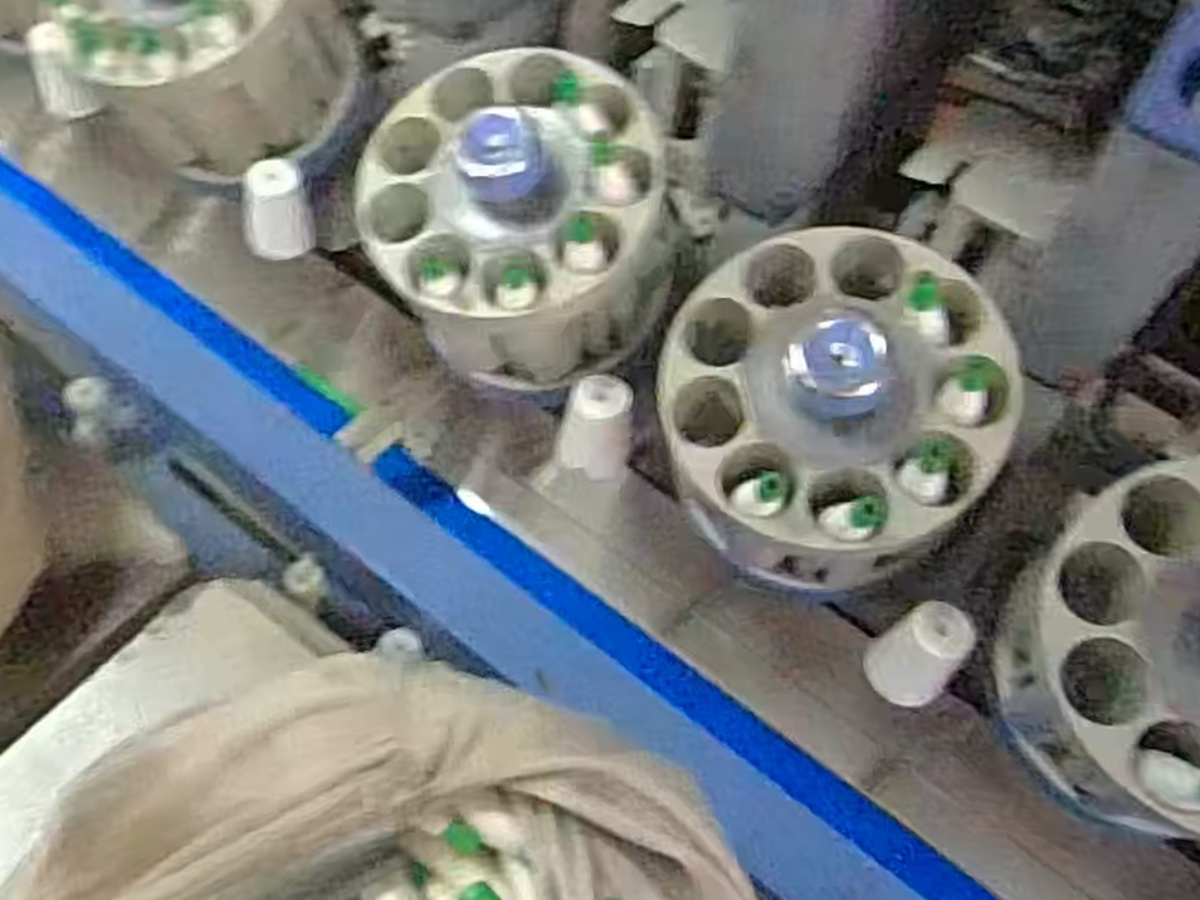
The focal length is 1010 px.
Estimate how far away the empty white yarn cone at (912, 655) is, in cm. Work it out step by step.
Endpoints: (964, 611), (879, 696)
Real size ≈ 9.4 cm
Size in pixels = √((964 - 879)² + (696 - 611)²) = 120 px
Depth = focal length × real size / size in pixels = 1010 × 9.4 / 120 = 79.1 cm
